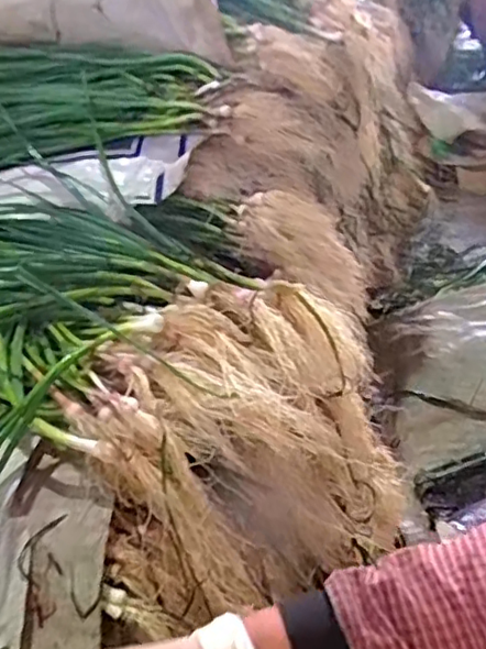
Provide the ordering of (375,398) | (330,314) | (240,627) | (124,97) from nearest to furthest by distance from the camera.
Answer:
(240,627) < (330,314) < (124,97) < (375,398)

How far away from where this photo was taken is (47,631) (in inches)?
18.95

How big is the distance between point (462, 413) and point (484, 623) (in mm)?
775

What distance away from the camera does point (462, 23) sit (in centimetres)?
207.4

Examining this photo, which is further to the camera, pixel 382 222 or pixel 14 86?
pixel 382 222

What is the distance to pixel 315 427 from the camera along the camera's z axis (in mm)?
591

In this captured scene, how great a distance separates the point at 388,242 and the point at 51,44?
2.836ft

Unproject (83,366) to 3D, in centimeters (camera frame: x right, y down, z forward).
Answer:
(-13.7, 3.6, 56.6)

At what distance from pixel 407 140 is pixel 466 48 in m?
0.718

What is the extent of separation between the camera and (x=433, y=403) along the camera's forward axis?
108.8cm

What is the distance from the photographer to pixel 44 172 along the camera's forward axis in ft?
2.699

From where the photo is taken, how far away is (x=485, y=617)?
324 millimetres

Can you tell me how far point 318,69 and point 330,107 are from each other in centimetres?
8.5

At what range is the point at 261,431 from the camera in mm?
560

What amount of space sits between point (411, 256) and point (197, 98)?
0.907 metres

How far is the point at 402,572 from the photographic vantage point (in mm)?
349

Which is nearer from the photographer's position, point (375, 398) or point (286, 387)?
point (286, 387)

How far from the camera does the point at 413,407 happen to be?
3.588 ft

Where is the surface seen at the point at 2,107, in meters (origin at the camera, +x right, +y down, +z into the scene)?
(-0.317, -0.286, 0.851)

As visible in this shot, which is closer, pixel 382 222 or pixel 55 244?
pixel 55 244

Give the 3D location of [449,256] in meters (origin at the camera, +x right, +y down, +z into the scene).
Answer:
(0.489, -0.161, 1.590)

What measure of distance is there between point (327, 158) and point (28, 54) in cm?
43.3

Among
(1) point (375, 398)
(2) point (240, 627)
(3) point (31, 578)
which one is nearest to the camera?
(2) point (240, 627)
